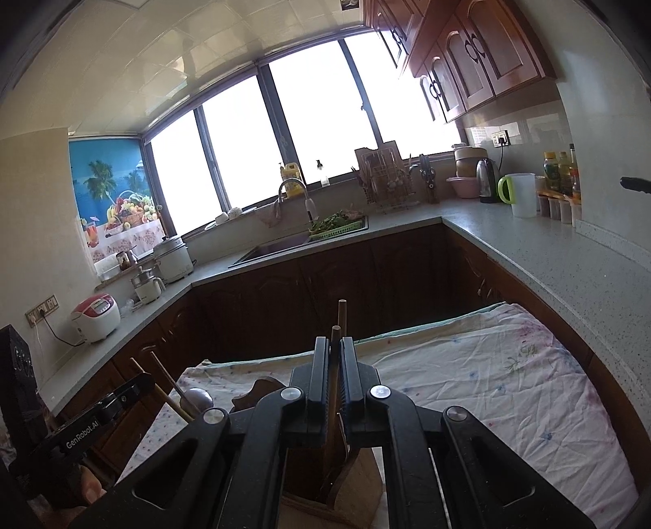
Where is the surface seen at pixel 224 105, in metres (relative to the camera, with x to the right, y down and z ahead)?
(-0.882, -1.447, 1.577)

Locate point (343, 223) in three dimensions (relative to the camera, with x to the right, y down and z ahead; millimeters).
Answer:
(67, -293, 1298)

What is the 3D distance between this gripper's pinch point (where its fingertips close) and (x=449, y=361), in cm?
31.2

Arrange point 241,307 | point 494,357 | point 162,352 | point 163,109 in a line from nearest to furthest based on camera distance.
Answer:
point 494,357
point 162,352
point 241,307
point 163,109

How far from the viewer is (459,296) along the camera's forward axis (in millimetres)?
1001

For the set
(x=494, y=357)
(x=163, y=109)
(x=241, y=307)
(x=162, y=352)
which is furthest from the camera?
(x=163, y=109)

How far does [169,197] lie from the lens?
6.303 ft

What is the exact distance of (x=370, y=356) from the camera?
431 mm

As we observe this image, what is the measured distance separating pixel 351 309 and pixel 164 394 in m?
1.136

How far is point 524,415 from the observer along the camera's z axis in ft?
0.693

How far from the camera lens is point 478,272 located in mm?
732

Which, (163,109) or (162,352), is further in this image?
(163,109)

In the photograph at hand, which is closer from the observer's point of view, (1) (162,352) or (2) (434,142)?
(1) (162,352)

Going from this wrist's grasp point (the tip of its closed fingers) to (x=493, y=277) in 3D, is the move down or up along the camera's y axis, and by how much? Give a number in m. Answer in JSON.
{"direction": "up", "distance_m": 0.041}

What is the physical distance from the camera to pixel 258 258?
129.6 centimetres

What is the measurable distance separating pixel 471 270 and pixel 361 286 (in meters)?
0.553

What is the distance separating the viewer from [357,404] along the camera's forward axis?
0.243 ft

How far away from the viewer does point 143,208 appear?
5.575ft

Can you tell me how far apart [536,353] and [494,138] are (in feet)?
4.569

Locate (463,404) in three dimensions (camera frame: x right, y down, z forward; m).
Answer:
(0.179, 0.169, 0.275)

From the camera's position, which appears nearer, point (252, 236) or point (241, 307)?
point (241, 307)

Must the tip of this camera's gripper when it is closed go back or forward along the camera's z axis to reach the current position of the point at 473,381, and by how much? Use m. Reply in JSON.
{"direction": "forward", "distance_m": 0.172}

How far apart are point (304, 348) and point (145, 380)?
4.256 feet

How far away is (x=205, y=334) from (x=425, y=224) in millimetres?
1373

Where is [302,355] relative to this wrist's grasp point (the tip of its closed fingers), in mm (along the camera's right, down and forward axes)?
(-57, 115, 355)

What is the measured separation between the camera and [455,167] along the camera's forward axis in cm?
131.4

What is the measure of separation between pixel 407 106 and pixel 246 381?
74.60 inches
